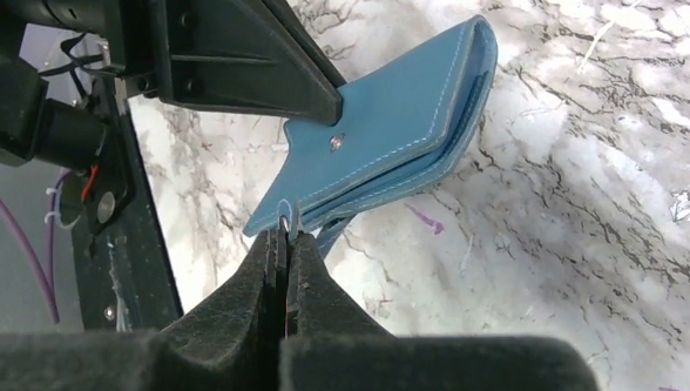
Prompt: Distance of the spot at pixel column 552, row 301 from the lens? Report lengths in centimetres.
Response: I'd estimate 21.8 centimetres.

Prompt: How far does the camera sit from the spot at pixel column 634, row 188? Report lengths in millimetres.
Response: Its depth is about 208 millimetres.

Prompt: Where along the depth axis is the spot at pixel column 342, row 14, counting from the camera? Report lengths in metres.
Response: About 0.337 metres from the camera.

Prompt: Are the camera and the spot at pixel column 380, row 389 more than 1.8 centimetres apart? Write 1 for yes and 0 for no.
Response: 1

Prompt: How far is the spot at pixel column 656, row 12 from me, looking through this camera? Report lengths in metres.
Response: 0.217 metres from the camera.

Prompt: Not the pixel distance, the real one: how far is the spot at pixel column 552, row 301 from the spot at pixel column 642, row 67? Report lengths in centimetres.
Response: roughly 10.4 centimetres

